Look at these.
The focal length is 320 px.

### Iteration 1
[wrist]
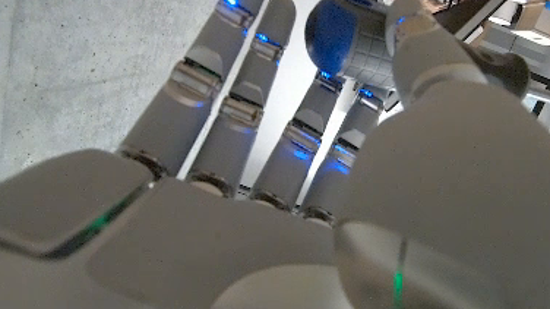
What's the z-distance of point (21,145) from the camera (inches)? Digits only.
25

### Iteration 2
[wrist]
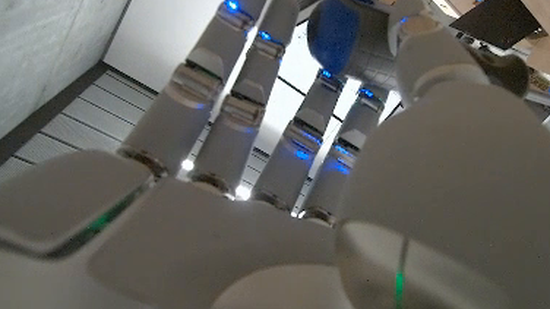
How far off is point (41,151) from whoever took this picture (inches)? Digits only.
66
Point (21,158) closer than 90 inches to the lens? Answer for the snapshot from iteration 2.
yes
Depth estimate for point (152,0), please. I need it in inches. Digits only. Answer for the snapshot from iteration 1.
34

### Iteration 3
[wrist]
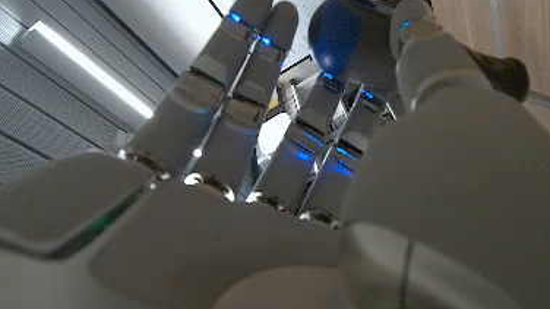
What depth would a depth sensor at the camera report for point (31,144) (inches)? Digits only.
60
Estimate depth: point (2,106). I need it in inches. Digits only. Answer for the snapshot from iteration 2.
56

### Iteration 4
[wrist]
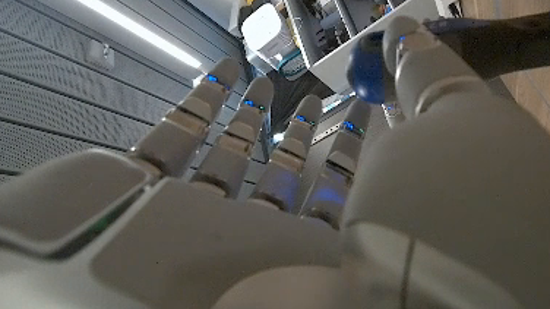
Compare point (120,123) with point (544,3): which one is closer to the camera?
point (544,3)
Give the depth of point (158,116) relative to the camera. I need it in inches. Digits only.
79
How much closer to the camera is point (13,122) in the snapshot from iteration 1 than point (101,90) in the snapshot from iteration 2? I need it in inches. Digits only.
64
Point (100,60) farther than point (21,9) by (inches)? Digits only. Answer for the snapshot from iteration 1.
9
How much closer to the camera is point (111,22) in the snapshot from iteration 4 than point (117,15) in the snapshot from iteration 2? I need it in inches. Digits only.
14
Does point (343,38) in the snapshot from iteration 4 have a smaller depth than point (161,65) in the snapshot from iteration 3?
yes
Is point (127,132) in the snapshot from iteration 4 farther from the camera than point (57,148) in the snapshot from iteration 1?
yes
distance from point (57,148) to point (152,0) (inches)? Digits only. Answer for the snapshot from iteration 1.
16
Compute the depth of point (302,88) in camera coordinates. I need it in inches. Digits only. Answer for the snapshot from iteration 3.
107
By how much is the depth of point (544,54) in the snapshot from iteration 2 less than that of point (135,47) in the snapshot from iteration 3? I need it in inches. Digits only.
37
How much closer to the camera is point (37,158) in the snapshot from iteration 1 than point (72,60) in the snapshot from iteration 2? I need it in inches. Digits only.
47
